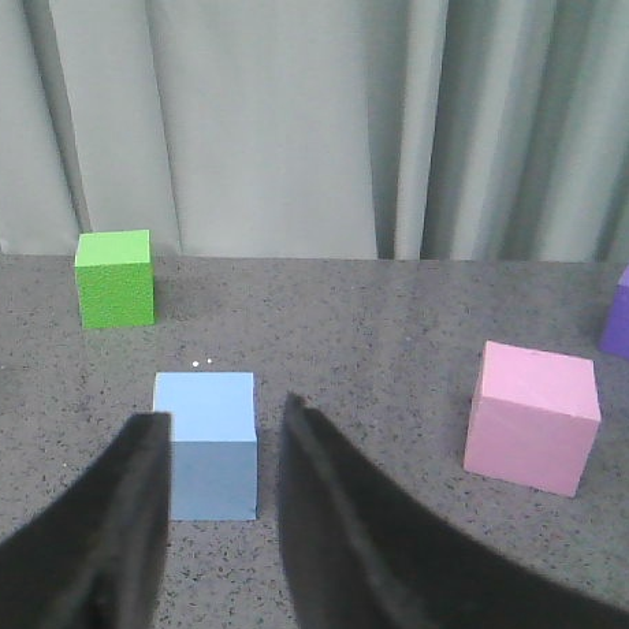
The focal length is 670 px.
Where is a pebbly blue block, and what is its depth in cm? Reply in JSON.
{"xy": [209, 404], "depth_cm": 38.5}
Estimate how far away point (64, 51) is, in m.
0.566
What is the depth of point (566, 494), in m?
0.400
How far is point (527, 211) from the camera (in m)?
0.684
